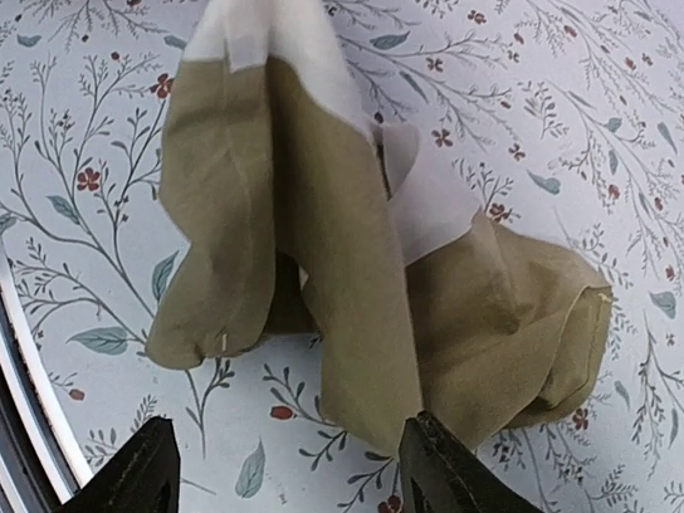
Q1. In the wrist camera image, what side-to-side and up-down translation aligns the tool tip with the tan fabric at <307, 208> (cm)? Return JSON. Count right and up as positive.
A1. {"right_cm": 0.6, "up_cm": 3.4}

